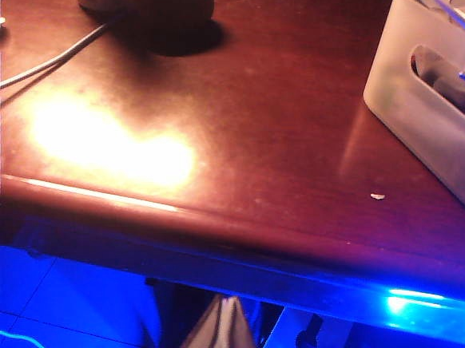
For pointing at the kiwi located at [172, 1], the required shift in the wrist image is up.
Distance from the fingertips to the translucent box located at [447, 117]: seven inches.
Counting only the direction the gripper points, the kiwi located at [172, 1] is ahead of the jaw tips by eleven inches.
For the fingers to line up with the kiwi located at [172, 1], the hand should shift three inches to the left.
